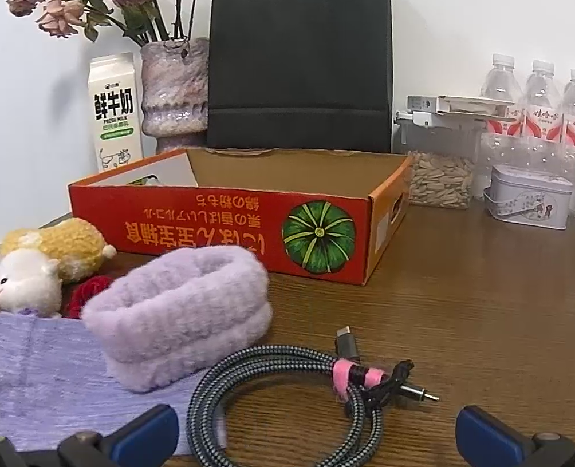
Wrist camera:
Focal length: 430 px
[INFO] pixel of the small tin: (530,204)
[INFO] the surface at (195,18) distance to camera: 662 mm.
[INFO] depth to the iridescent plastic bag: No iridescent plastic bag visible.
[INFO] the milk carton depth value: 584 mm.
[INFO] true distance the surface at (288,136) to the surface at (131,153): 240 mm.
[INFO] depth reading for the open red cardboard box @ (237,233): 350 mm.
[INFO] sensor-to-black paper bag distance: 533 mm.
